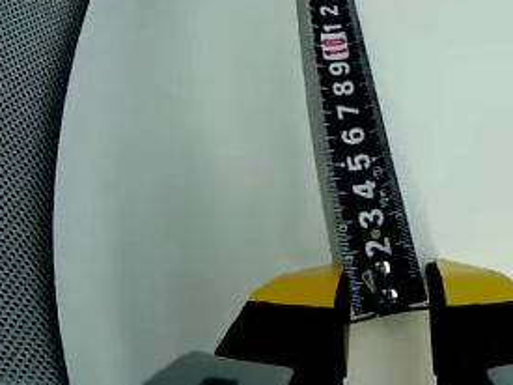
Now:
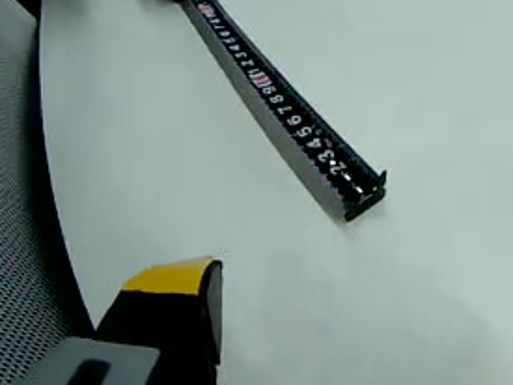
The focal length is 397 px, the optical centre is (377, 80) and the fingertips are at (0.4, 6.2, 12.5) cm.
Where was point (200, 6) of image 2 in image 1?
out of view
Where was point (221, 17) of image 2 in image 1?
out of view
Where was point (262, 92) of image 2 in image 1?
[323, 57]
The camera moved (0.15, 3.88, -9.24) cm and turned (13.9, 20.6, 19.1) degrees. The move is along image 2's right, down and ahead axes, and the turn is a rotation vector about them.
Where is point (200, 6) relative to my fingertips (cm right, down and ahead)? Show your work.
In image 1: out of view, so can't triangulate
Depth ≈ 29.1 cm
Right of the camera ≈ -14.1 cm
Down from the camera ≈ -5.9 cm
From the fingertips = (right, down, depth) − fingertips = (-14.1, -5.9, 29.1) − (0.4, 6.2, 12.5) = (-14.5, -12.1, 16.6) cm
Would the fingertips close on that exact spot? no
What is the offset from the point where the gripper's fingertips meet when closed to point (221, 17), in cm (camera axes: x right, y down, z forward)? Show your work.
In image 1: out of view, so can't triangulate
Depth ≈ 28.2 cm
Right of the camera ≈ -11.9 cm
Down from the camera ≈ -4.7 cm
From the fingertips = (right, down, depth) − fingertips = (-11.9, -4.7, 28.2) − (0.4, 6.2, 12.5) = (-12.3, -10.9, 15.7) cm
Would the fingertips close on that exact spot? no
